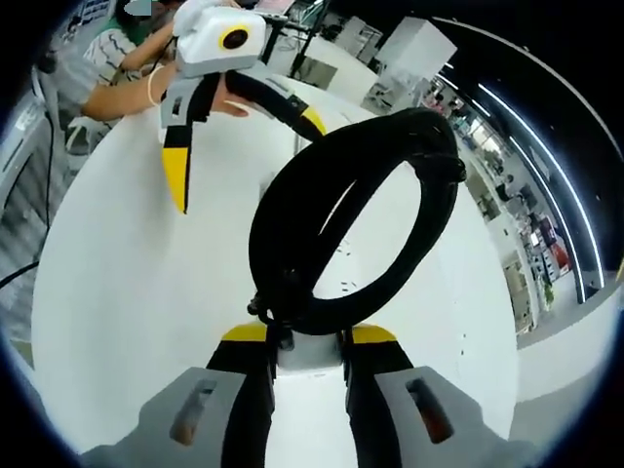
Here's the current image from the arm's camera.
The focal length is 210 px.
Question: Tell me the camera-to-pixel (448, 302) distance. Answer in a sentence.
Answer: In this image, the depth of pixel (448, 302) is roughly 0.303 metres.

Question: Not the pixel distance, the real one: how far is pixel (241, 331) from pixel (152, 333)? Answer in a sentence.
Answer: The straight-line distance between pixel (241, 331) and pixel (152, 333) is 0.112 metres.

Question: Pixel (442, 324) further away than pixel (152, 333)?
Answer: yes

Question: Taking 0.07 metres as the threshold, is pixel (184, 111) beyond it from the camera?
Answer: yes

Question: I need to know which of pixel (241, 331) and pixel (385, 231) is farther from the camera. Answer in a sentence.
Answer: Out of pixel (241, 331) and pixel (385, 231), the one further from the camera is pixel (385, 231).

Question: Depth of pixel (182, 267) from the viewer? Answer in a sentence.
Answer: Relative to the camera, pixel (182, 267) sits at a depth of 0.160 metres.

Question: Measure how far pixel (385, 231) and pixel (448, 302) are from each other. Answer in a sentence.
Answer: Measured in 3D, the distance from pixel (385, 231) to pixel (448, 302) is 0.190 metres.

